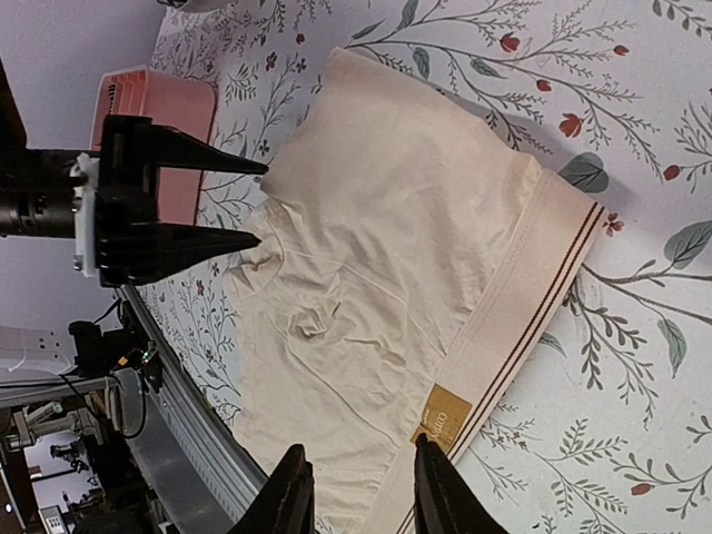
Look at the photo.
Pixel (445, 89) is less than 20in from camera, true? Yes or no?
Yes

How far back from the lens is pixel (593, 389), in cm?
15.1cm

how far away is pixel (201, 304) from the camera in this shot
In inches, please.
15.8in

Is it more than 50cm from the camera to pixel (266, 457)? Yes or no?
No

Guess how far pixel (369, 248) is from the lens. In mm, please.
233mm

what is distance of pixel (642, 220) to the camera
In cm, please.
13.3cm

